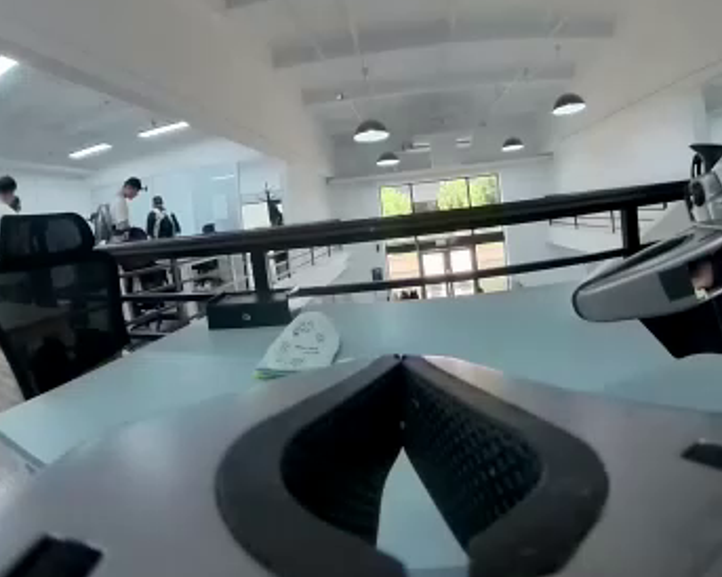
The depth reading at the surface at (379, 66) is 4.23 meters.
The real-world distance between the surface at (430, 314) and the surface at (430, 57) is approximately 4.94 meters.
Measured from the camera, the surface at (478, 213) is 1.01 meters away.
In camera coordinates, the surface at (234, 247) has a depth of 1.17 meters.
